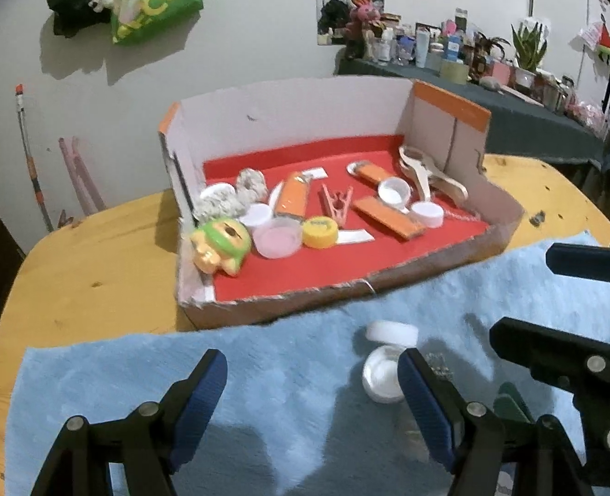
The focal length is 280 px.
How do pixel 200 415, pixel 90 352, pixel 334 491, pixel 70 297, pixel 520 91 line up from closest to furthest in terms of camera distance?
pixel 200 415
pixel 334 491
pixel 90 352
pixel 70 297
pixel 520 91

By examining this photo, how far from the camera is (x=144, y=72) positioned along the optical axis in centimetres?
74.7

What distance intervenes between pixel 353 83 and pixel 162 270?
0.27 meters

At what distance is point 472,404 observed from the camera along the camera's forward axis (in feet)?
0.20

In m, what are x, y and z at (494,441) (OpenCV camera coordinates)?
(0.048, 0.047, 0.046)

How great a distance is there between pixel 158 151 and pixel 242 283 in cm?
102.5

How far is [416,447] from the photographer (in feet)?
0.36

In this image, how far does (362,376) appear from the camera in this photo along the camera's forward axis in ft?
0.48

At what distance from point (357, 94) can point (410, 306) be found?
23.5cm

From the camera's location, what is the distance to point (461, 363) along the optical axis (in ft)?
0.48

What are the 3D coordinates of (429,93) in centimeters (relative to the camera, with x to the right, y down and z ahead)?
(13.5, -17.7, 26.0)

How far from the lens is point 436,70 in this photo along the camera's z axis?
81.0 cm

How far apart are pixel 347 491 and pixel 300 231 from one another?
7.07 inches

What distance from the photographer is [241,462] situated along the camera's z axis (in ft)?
0.38

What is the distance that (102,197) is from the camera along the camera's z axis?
0.99 m

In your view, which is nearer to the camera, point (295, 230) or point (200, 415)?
point (200, 415)

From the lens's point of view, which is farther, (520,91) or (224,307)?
(520,91)
